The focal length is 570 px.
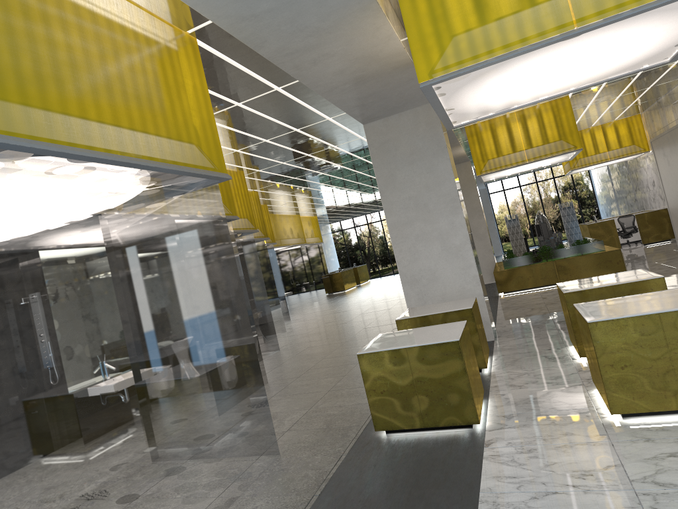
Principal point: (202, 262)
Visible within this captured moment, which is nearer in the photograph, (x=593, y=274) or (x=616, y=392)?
(x=616, y=392)

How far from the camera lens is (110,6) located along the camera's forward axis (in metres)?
6.21

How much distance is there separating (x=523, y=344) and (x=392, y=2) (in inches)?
280

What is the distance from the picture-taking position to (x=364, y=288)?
40.4m

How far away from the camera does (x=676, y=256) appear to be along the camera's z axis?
63.8 ft

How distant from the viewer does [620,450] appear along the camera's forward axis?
18.2 ft

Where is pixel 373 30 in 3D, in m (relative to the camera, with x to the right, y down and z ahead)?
(2.35, -3.17, 7.71)

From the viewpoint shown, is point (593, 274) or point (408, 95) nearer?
point (408, 95)

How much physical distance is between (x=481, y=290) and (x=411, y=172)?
2989 millimetres

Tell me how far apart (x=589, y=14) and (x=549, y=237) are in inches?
684

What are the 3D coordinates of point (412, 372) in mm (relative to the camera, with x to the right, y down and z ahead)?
(2690, 1395, 7235)

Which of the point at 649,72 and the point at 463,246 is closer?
the point at 463,246

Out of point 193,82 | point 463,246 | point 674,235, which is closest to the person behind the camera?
point 193,82

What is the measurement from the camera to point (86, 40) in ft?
18.6

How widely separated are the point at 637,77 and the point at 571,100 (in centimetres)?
181

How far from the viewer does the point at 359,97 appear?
425 inches

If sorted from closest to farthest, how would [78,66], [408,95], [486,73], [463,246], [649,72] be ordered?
[78,66]
[486,73]
[408,95]
[463,246]
[649,72]

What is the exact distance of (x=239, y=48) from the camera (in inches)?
340

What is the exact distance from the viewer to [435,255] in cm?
1265

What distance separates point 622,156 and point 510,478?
2719cm

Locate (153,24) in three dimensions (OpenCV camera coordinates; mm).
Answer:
(-589, -2955, 6996)

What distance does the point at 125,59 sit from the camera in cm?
624

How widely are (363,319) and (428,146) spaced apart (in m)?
10.1
